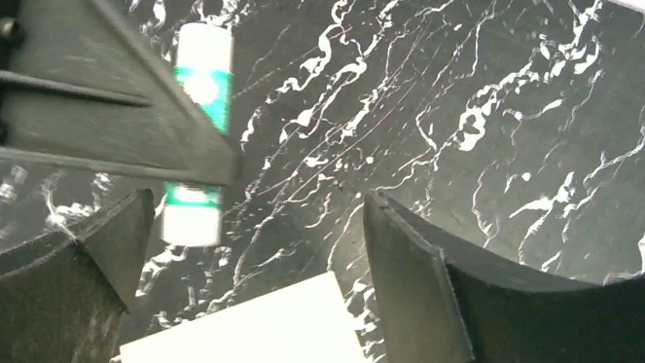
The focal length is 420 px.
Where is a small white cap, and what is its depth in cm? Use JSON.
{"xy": [206, 41], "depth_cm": 14.3}
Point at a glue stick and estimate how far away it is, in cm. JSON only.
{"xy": [193, 213], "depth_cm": 13.9}
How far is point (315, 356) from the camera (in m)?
0.363
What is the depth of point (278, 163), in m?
0.428
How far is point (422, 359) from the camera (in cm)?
9.0
